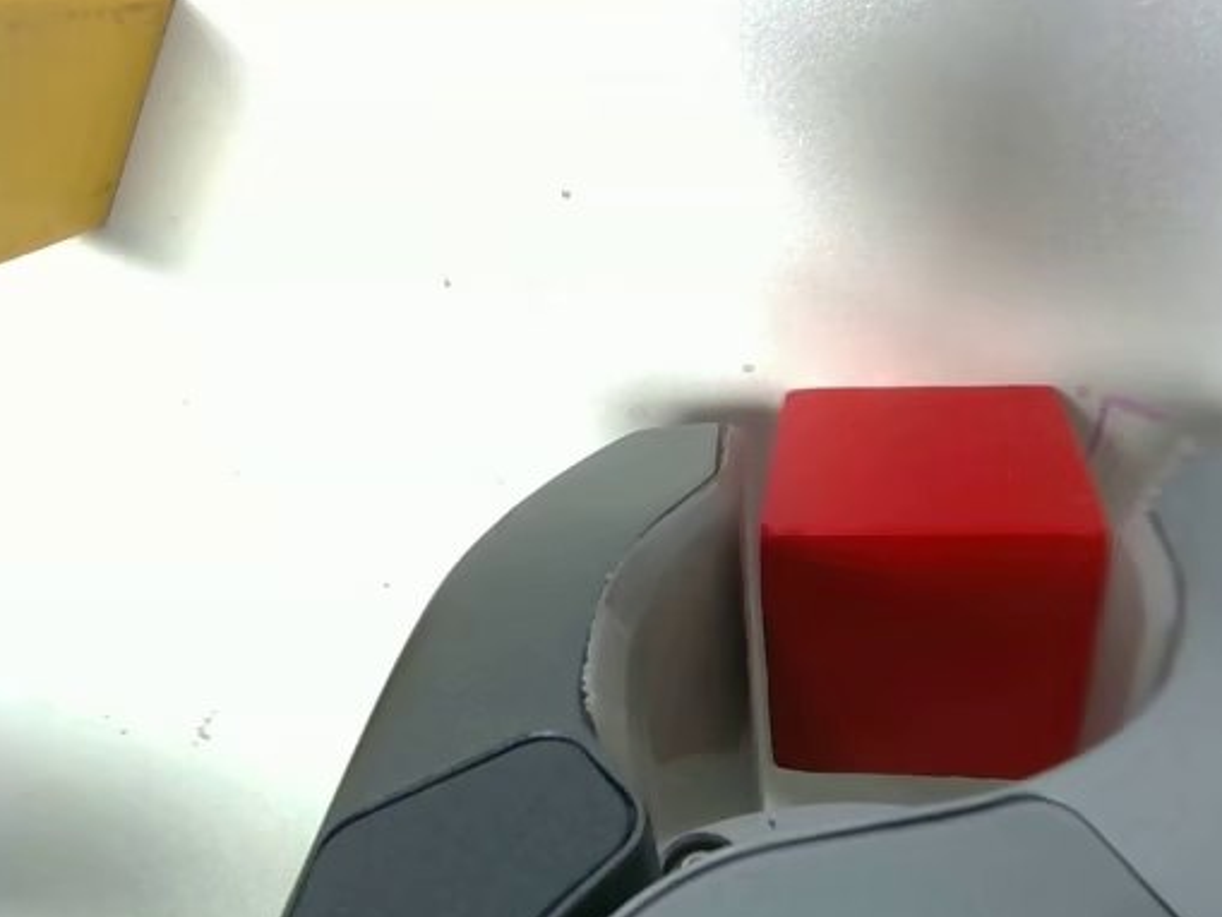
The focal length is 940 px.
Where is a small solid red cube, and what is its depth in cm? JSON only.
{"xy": [935, 579], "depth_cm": 10.4}
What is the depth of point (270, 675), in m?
0.190
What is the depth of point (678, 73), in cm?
11.6
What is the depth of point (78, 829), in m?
0.230
